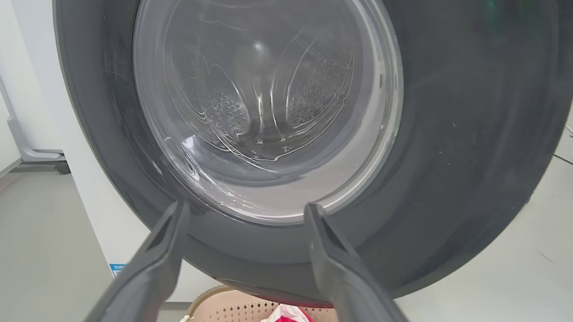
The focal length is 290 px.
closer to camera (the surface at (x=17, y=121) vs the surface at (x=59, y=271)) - The surface at (x=59, y=271).
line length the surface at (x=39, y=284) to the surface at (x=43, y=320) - 9.0 centimetres.
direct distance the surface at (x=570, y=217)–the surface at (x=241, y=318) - 100.0 centimetres.
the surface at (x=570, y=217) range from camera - 88.8 centimetres.
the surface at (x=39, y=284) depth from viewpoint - 48.4 centimetres.
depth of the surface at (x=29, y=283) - 47.8 centimetres.
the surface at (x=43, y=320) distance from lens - 42.7 centimetres.
